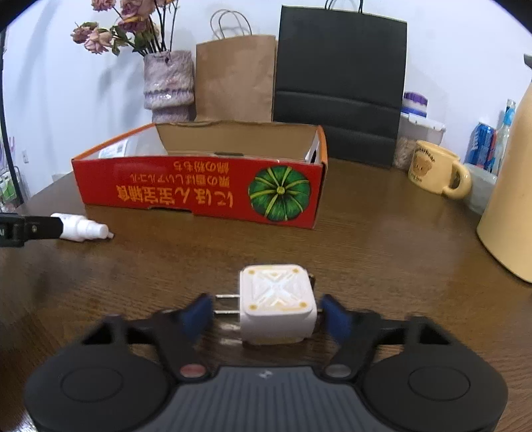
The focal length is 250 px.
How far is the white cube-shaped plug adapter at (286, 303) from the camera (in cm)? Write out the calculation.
Real size ≈ 3.8 cm
Endpoints: (239, 305), (316, 303)
Size in pixels = √((316 - 239)² + (305 - 303)²) = 77 px
Distance = focal length · real size / size in pixels = 250 · 3.8 / 77 = 12.3 cm
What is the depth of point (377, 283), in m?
0.191
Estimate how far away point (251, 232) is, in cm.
24.4
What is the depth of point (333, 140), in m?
0.453
